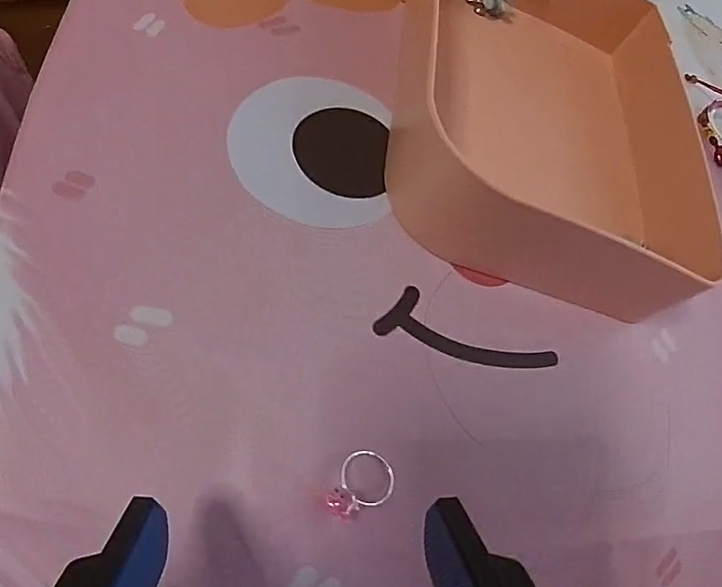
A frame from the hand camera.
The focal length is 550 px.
In this photo, does the point at [98, 251] lie less than 20 inches from the point the shot was taken from? (Y/N)
Y
From where this photo was taken, how far away is the point at [267, 347]? Report lengths in inches. Tell me briefly.
Maybe 6.4 inches.
From the point at [98, 251], how far is the point at [630, 297]? Report lengths in inches. Tell me briefly.
About 7.4 inches.
How do the point at [359, 95] and the point at [427, 346] compare, which is closer to the camera? Tell me briefly.
Going with the point at [427, 346].
